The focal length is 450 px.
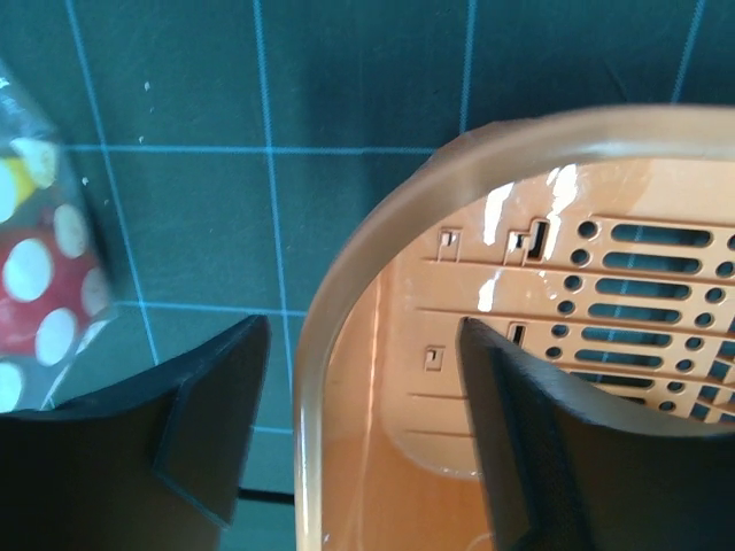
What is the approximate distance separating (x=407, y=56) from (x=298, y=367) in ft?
0.602

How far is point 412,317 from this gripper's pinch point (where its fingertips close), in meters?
0.120

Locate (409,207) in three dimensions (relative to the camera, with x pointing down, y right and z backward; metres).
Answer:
(-0.014, 0.008, -0.091)

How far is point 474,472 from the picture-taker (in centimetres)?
31.6

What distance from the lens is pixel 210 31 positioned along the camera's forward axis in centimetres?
23.6

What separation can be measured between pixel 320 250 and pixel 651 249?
0.610 ft

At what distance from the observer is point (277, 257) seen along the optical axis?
0.288m

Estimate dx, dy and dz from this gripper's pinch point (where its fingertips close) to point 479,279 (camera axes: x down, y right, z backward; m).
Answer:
(-0.015, 0.065, -0.104)

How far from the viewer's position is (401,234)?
94mm

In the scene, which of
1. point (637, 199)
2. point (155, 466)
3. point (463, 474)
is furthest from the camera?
point (463, 474)

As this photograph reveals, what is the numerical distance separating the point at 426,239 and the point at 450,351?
2.95 inches

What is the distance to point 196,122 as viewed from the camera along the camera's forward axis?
10.14 inches

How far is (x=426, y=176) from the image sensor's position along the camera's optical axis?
9.0cm

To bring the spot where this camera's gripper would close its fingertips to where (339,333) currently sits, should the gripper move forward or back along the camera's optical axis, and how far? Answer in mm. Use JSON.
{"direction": "back", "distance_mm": 43}

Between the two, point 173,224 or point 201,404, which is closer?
point 201,404

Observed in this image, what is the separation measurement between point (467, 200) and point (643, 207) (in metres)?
0.185

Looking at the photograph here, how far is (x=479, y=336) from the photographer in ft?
0.413

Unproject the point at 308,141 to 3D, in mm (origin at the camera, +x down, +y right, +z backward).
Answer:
(-76, -35, -255)

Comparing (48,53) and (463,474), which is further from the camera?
(463,474)

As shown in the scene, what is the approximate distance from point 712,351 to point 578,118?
0.249 m

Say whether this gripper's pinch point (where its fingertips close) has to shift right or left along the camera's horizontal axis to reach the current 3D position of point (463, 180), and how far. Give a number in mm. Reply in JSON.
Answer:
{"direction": "right", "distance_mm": 21}

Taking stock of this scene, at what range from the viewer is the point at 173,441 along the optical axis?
8.0cm

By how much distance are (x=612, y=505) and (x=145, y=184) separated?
0.953ft

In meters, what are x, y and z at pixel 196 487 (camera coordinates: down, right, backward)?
(0.043, -0.035, -0.091)

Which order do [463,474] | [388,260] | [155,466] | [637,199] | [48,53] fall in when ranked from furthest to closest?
1. [463,474]
2. [48,53]
3. [637,199]
4. [388,260]
5. [155,466]

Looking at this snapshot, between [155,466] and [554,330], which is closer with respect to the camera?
[155,466]

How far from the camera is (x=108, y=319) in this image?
0.322 meters
